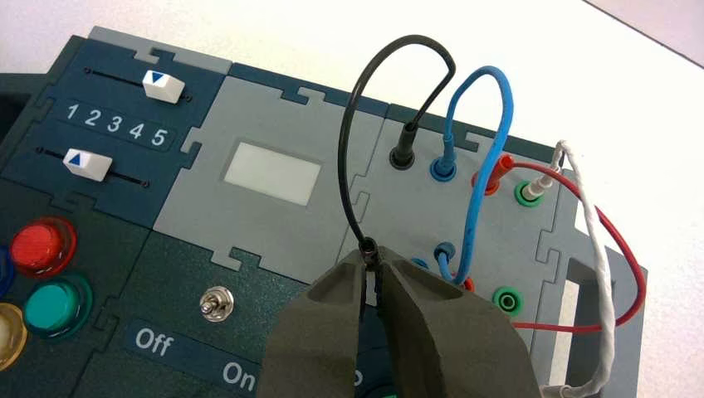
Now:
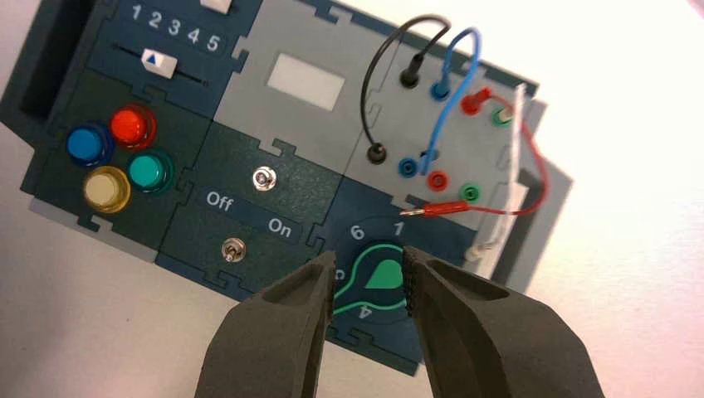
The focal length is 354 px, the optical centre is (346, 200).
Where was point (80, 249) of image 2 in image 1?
out of view
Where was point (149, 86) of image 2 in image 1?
[74, 193]
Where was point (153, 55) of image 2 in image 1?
[78, 154]
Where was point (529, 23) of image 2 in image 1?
[526, 96]
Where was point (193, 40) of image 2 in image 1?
[136, 136]
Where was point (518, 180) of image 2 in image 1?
[568, 276]
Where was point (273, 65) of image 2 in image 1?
[231, 156]
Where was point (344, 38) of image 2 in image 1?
[317, 119]
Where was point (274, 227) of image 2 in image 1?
[230, 376]
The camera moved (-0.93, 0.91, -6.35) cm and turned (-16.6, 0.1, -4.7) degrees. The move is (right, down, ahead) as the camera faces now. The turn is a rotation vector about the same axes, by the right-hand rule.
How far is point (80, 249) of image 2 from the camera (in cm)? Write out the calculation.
Same point in image 1: out of view, so can't triangulate
Estimated depth ≈ 33.5 cm
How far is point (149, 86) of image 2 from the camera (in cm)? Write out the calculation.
Same point in image 1: (74, 193)
Lens distortion: small
Corrected for the turn = (74, 193) rotated by (16.6, -0.1, 4.7) degrees = (63, 62)
Parallax in x = 63 − 149 = -86 px
Pixels from centre = 63 − 346 = -283 px
Depth = (focal length × move right − pixels from centre × move ahead) / parallax = (354 × (-0.93) − (-283) × (-6.35)) / (-86) = (-329.22 − 1797.05) / (-86) = -2126.27 / (-86) = 24.7 cm
